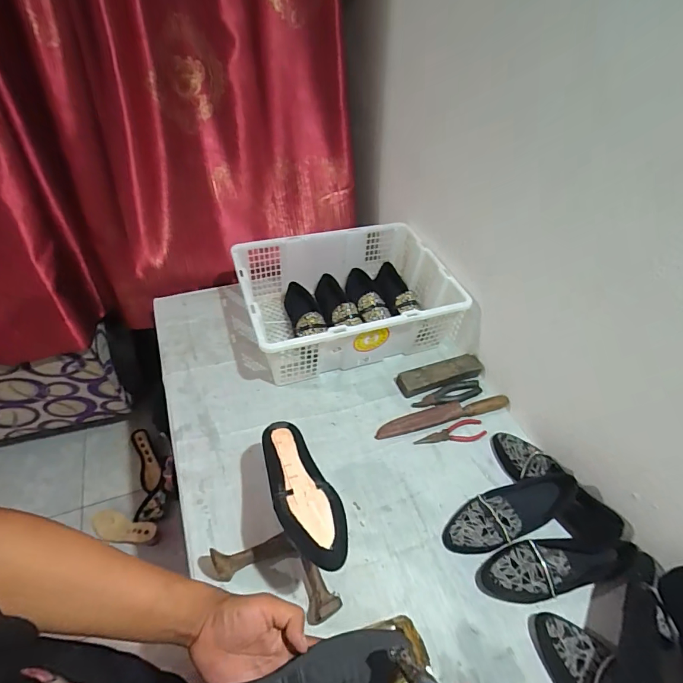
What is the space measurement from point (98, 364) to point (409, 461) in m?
0.999

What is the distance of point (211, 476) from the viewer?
2.434 ft

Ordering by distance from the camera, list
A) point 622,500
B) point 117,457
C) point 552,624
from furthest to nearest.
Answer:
1. point 117,457
2. point 622,500
3. point 552,624

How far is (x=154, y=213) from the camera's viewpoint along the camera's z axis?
40.21 inches

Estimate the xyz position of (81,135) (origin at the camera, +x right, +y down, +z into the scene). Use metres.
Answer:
(-0.595, -0.472, 0.927)

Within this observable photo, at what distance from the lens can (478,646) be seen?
600 millimetres

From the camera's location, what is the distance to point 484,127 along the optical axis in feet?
2.852

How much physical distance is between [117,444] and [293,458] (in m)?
1.244

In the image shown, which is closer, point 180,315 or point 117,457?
point 180,315

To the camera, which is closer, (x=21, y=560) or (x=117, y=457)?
(x=21, y=560)

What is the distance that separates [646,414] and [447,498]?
34.9 centimetres

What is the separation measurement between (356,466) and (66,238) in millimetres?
923

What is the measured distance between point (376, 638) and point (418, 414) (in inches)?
19.48

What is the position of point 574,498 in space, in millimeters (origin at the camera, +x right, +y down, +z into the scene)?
(392, 263, 679)

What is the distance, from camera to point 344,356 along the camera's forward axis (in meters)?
0.896

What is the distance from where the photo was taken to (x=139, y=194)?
1010 mm

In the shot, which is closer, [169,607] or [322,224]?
[169,607]

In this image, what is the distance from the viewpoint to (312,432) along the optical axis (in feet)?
2.709

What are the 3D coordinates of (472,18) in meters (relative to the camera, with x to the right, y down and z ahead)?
(0.281, -0.694, 0.869)

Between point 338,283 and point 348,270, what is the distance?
4.3cm

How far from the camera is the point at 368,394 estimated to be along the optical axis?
2.967 ft

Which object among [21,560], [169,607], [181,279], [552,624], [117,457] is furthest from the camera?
[117,457]

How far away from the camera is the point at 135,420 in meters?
1.620
